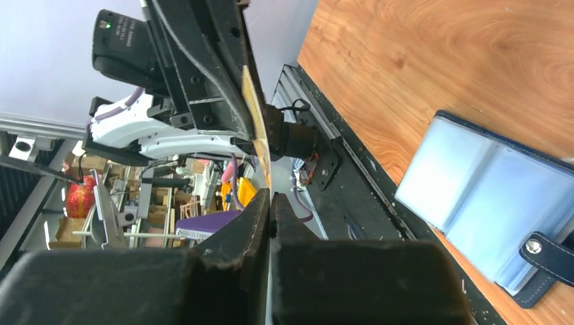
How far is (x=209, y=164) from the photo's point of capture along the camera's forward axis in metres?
1.492

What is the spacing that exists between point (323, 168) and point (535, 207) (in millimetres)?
313

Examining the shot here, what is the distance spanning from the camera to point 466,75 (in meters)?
0.282

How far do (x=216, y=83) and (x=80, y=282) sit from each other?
0.497 feet

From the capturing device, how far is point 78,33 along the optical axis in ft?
1.986

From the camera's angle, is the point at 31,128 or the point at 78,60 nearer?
the point at 78,60

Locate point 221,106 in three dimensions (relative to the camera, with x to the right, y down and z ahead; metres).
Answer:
(-0.043, -0.037, 0.196)

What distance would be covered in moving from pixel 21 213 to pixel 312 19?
5.005 m

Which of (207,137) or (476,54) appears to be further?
(207,137)

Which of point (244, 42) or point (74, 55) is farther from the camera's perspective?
point (74, 55)

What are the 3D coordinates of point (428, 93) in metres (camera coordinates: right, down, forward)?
(0.161, -0.076, 0.323)

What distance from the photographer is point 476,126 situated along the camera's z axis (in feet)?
0.851

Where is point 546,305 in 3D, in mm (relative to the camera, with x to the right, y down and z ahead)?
(184, 101, 202)

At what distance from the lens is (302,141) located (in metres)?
0.516

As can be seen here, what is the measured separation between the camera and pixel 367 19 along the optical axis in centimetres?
44.9

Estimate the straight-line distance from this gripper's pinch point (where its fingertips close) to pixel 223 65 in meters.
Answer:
0.087

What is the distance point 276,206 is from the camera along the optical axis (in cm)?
11.9

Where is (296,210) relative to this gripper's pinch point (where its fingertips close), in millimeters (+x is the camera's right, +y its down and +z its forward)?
(31, 80, 430)

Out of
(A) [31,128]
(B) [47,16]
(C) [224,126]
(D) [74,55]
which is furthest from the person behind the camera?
(A) [31,128]

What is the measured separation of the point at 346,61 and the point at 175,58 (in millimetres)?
363

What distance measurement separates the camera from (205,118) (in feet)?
0.676

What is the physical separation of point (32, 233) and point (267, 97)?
15.244ft

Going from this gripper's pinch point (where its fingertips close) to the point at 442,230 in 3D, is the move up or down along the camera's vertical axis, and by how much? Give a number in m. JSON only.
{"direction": "down", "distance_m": 0.047}

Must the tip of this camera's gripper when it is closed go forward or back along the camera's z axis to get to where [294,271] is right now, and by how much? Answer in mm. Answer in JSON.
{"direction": "back", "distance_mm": 118}

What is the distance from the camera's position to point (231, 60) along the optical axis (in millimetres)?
175

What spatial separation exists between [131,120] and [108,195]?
43.1 cm

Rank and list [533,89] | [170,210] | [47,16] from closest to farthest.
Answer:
[533,89] < [47,16] < [170,210]
